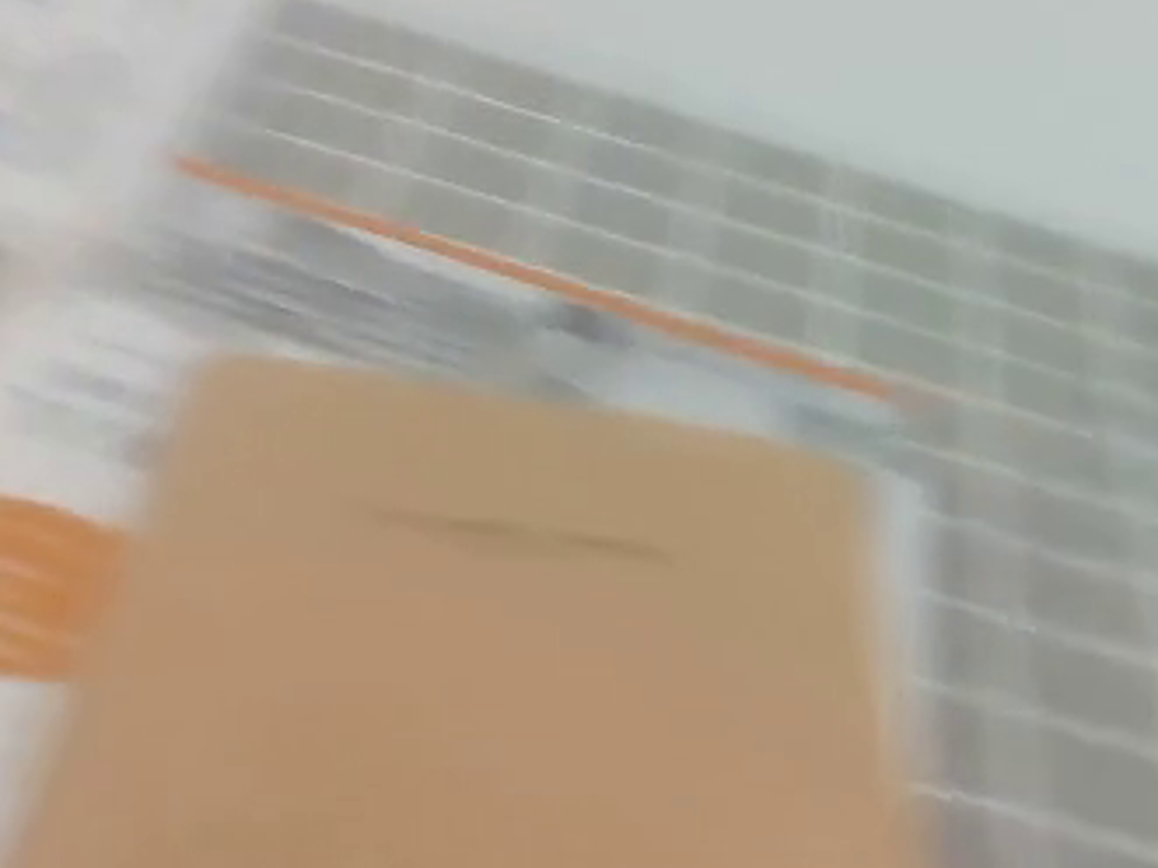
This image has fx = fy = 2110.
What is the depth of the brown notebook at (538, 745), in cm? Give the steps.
True span: about 13.9 cm
Endpoints: (54, 745), (914, 745)
Span in the image = 914 - 54 = 860 px
Distance = focal length * true span / span in the image = 2110 * 13.9 / 860 = 34.1 cm
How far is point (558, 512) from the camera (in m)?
0.406
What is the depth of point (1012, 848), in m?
0.434
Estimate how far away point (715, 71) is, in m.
0.719
